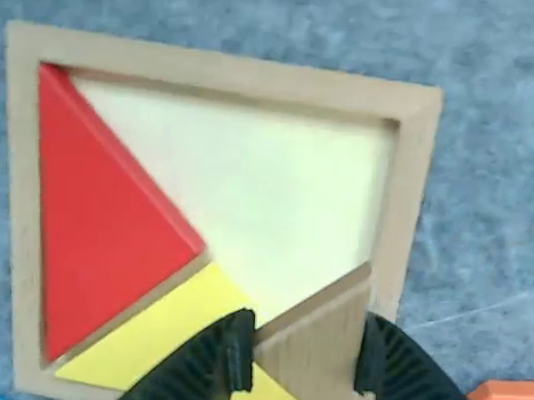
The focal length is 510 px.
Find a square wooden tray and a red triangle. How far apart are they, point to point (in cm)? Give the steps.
Square wooden tray: pixel (216, 71), depth ≈ 14.0 cm
Red triangle: pixel (103, 219), depth ≈ 15.2 cm
Offset in the image plane ≈ 5.4 cm
Depth offset = 15.2 - 14.0 = 1.2 cm
Straight-line distance = sqrt(offset in the image plane^2 + depth offset^2) = sqrt(5.4^2 + 1.2^2) = 5.5 cm
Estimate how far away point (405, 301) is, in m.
0.160
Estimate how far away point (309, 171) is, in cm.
15.0
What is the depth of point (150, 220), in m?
0.150
